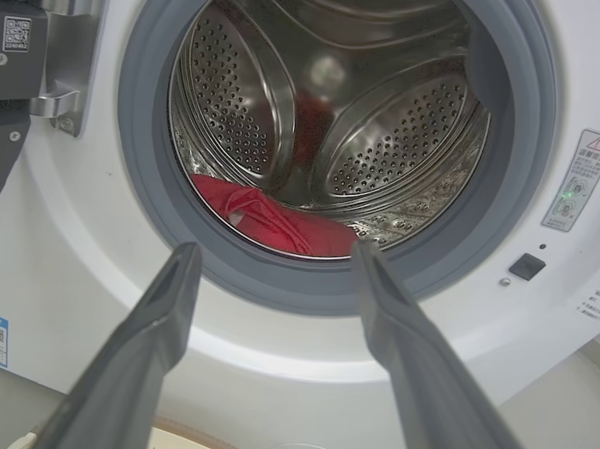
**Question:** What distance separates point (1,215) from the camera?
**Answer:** Looks like 34.3 centimeters.

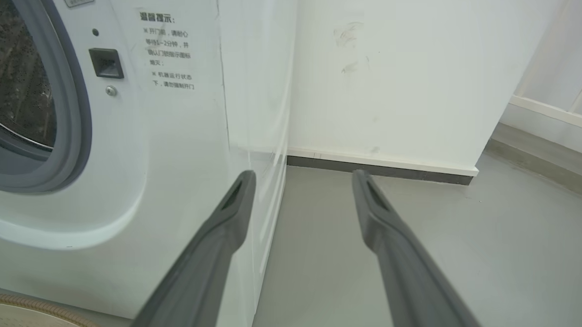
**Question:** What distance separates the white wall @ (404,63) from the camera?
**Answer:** Looks like 70.4 centimeters.

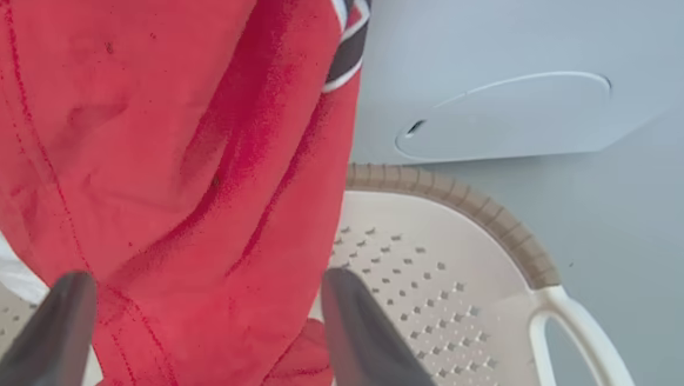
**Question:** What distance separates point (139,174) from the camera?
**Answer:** Looks like 16.7 centimeters.

